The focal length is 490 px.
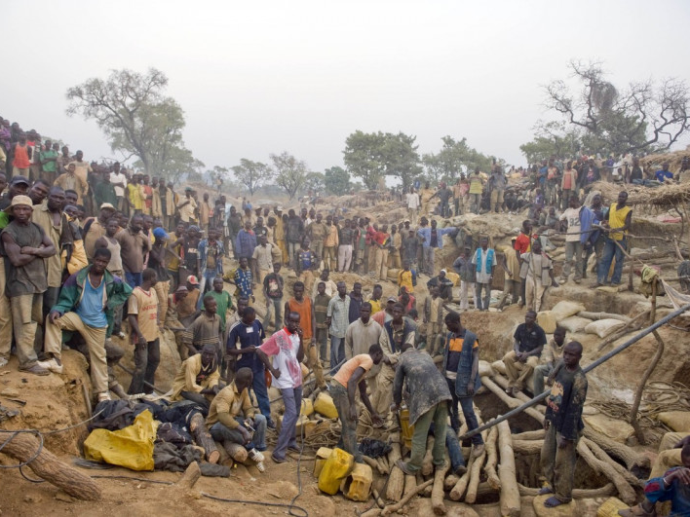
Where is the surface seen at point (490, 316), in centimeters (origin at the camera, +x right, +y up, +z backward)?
(392, -157, -1330)

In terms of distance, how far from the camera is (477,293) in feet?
44.7

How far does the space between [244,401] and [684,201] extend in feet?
28.6

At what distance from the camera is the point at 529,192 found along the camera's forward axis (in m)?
21.3

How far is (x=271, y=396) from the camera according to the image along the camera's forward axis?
9.22 m

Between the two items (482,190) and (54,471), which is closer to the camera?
(54,471)

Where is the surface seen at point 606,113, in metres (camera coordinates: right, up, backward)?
(15.48, 8.59, -29.22)

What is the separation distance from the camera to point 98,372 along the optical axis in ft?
21.3

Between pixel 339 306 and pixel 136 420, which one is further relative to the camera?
pixel 339 306

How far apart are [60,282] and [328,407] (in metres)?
4.36

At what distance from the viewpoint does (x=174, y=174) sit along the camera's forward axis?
4528 centimetres

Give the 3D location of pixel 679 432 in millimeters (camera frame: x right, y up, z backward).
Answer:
(4220, -2199, -6221)

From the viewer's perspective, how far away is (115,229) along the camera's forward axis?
7.93m

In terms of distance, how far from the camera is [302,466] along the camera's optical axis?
6.62 metres

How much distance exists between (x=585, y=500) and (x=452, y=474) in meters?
1.50

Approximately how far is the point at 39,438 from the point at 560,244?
15169mm

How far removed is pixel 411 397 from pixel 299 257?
31.0 ft

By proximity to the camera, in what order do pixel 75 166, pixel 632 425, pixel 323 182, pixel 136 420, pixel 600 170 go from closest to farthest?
pixel 136 420 < pixel 632 425 < pixel 75 166 < pixel 600 170 < pixel 323 182

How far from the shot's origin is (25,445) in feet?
14.8

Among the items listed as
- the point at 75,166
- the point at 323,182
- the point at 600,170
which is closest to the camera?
the point at 75,166

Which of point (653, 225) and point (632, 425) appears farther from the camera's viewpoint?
point (653, 225)

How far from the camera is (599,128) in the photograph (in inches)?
1155

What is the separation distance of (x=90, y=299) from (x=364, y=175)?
32556mm
